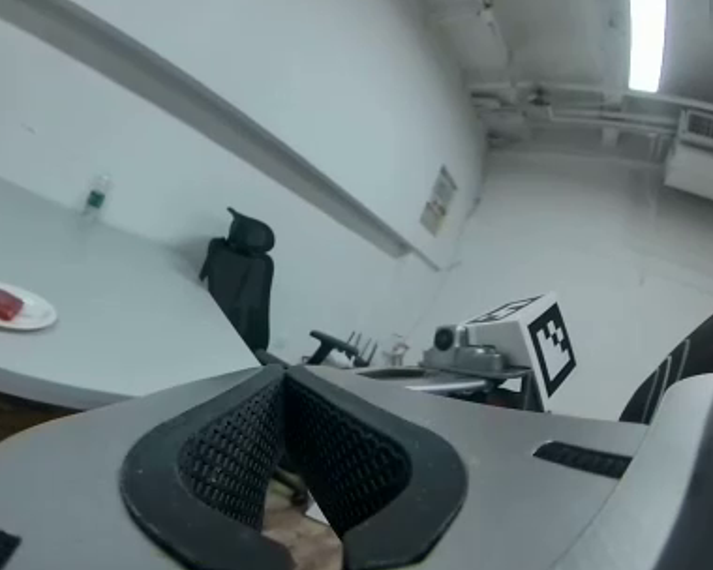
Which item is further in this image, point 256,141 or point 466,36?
point 466,36

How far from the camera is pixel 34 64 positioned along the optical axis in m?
0.406

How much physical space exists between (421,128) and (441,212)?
2.907ft

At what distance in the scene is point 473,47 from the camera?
1.848 m

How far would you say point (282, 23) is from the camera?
3.144ft

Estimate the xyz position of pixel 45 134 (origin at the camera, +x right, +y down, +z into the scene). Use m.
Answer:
(-1.175, -0.549, 0.566)

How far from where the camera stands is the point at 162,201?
105.2cm

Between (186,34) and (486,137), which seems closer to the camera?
(186,34)

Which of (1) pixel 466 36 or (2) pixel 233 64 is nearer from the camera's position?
(2) pixel 233 64

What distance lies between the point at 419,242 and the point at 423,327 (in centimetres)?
99.7

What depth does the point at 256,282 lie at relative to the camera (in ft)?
4.286

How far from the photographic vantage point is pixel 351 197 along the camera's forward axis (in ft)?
5.731

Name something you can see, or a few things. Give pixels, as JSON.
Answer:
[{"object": "meat", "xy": [0, 304]}]

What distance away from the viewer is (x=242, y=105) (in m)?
1.010

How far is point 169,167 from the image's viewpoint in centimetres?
101.3

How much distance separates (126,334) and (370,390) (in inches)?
22.24

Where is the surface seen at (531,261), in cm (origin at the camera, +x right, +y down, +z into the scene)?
(168.0, -17.0, 265.7)

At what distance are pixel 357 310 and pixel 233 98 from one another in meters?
1.928
